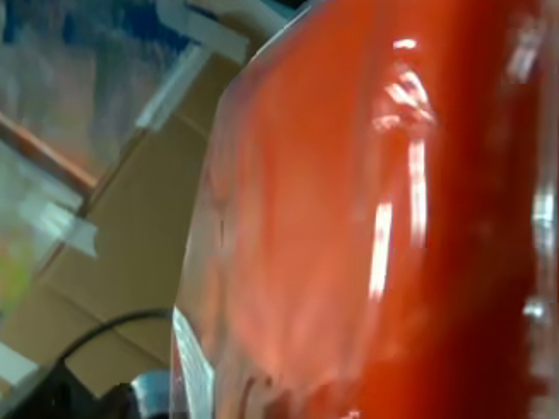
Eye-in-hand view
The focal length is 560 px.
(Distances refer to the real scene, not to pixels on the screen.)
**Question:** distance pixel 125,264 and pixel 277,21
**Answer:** Approximately 59.5 centimeters.

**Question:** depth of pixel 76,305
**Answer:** Estimated at 105.2 centimeters.

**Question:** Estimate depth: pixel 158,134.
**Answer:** Depth: 113.1 centimeters.

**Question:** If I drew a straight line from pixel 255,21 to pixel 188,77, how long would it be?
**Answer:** approx 18.7 centimeters

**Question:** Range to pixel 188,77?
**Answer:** It's 115.4 centimeters away.

